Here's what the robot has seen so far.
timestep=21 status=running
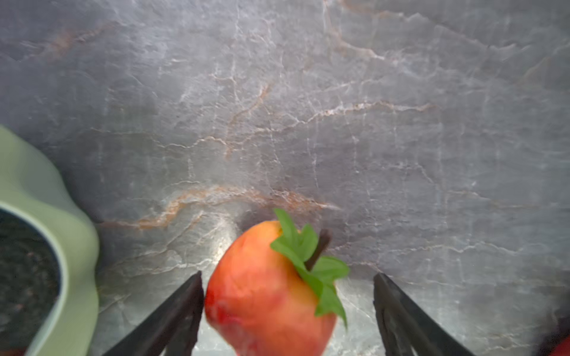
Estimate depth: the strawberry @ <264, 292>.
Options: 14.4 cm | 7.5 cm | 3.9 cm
7.5 cm
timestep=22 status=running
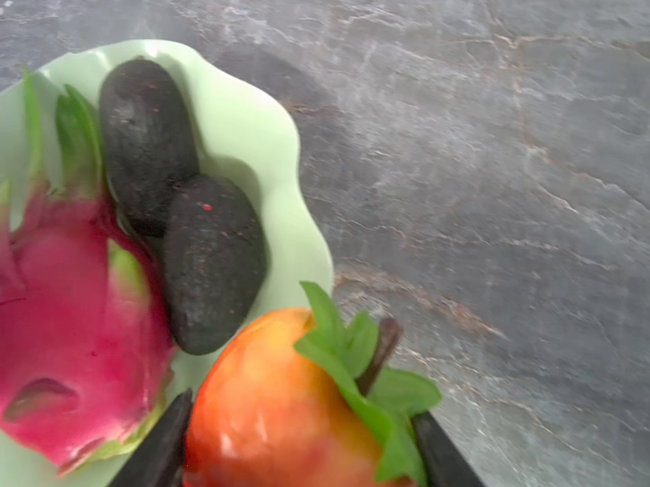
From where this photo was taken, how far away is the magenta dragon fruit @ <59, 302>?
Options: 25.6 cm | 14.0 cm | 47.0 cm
14.0 cm
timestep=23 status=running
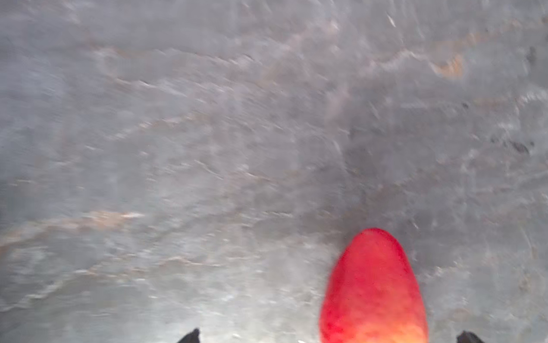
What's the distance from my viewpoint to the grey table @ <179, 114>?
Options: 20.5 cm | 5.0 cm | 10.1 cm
20.5 cm
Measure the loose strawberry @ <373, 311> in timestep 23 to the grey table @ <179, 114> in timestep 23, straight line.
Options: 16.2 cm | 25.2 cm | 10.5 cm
16.2 cm
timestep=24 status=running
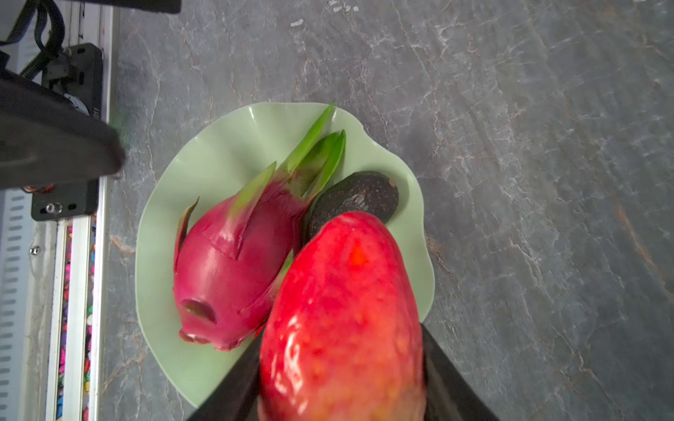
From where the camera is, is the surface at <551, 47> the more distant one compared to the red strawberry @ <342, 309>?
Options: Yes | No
Yes
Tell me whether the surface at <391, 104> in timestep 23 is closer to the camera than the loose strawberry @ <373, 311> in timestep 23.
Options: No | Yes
No
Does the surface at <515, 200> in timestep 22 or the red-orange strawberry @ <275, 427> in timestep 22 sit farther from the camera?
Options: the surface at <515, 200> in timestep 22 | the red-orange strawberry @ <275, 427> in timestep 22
the surface at <515, 200> in timestep 22
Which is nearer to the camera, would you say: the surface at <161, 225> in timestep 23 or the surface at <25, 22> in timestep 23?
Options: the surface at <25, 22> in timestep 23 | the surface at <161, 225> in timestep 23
the surface at <161, 225> in timestep 23
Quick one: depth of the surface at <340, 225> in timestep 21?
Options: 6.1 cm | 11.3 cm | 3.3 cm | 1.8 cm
11.3 cm
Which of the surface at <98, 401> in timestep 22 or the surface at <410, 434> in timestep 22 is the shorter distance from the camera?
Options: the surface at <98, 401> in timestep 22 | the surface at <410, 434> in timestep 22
the surface at <410, 434> in timestep 22
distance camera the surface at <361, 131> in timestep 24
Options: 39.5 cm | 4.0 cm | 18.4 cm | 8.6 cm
18.4 cm
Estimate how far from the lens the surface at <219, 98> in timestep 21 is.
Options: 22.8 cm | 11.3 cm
11.3 cm
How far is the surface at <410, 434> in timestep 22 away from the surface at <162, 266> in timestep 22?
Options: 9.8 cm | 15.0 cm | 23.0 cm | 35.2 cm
15.0 cm
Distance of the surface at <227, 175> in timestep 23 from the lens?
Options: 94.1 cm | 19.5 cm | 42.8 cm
19.5 cm
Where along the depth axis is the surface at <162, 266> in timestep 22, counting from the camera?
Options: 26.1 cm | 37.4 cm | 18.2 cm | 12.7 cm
18.2 cm
